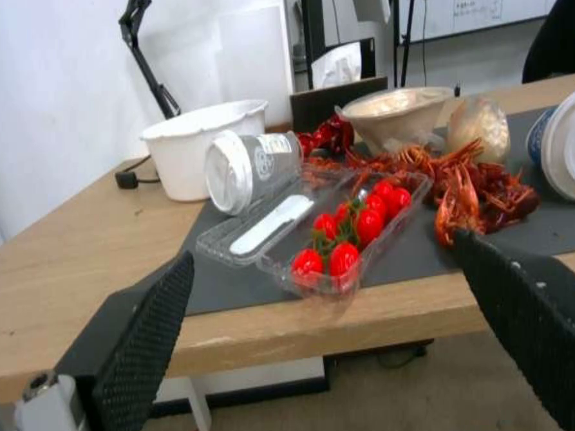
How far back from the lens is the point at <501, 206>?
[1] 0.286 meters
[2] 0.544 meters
1
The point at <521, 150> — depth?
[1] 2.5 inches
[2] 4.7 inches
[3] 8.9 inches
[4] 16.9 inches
4
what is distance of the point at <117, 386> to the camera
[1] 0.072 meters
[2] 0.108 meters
1
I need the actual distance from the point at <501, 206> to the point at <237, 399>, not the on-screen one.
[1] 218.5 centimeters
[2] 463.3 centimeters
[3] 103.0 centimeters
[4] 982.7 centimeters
3
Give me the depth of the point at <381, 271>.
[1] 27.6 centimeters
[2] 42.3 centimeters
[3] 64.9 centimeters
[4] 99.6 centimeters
1
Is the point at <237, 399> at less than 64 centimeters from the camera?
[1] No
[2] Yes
1
